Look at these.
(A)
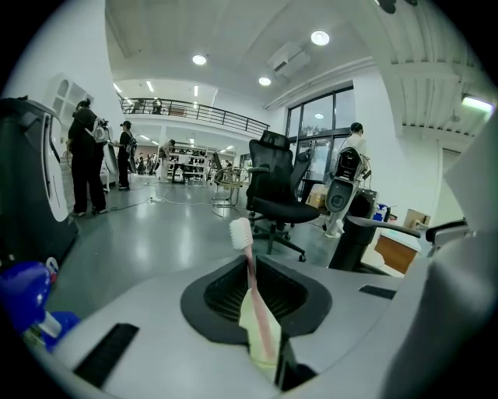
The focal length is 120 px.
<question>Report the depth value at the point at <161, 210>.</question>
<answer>About 1.52 meters.</answer>
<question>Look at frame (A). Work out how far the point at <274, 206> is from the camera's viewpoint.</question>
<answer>About 0.83 meters.</answer>
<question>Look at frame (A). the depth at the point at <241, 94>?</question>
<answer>About 4.80 meters.</answer>
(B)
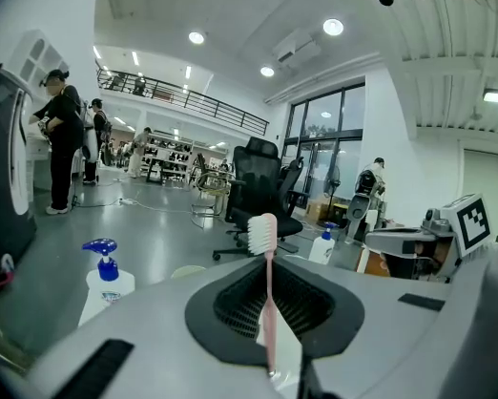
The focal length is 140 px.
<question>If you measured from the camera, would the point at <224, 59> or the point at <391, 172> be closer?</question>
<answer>The point at <391, 172>.</answer>
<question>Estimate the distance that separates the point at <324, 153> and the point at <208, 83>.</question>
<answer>About 5.51 meters.</answer>
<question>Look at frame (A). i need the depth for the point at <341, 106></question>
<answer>About 2.93 meters.</answer>
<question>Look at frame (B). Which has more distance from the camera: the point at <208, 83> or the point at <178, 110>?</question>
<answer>The point at <208, 83>.</answer>
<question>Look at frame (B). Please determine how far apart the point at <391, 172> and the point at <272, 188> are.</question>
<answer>About 3.09 meters.</answer>
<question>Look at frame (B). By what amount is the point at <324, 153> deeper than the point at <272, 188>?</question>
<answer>About 2.83 meters.</answer>
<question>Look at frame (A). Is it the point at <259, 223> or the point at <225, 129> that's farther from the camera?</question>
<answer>The point at <225, 129>.</answer>
